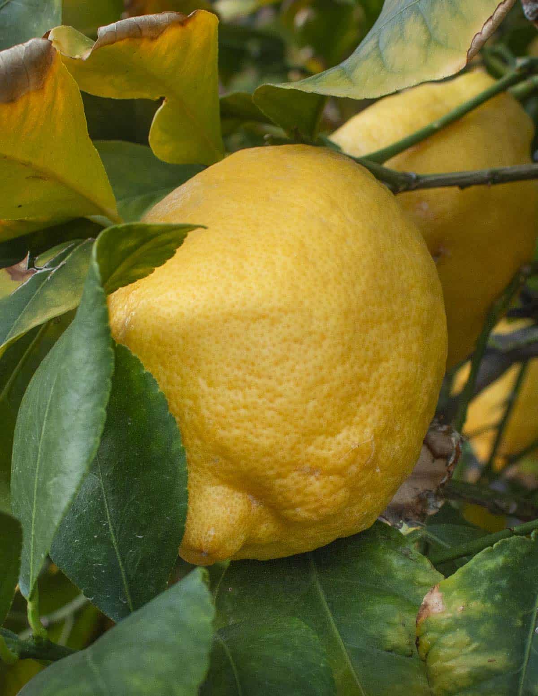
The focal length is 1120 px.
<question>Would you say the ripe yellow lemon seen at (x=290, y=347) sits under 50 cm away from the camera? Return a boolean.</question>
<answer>true</answer>
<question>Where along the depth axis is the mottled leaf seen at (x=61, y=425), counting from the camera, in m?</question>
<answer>In camera coordinates, the mottled leaf seen at (x=61, y=425) has a depth of 0.209 m.</answer>
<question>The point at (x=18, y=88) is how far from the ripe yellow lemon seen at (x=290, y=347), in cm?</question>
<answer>The distance separating the ripe yellow lemon seen at (x=290, y=347) and the point at (x=18, y=88) is roughly 7.8 cm.</answer>
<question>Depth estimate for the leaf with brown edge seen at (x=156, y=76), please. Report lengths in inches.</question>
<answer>Looking through the camera, the leaf with brown edge seen at (x=156, y=76) is about 10.3 in away.</answer>
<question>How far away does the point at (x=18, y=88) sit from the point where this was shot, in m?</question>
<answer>The distance from the camera to the point at (x=18, y=88) is 0.233 m.</answer>
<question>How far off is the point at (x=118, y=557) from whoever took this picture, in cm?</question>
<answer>The point at (x=118, y=557) lies at roughly 24.2 cm from the camera.</answer>
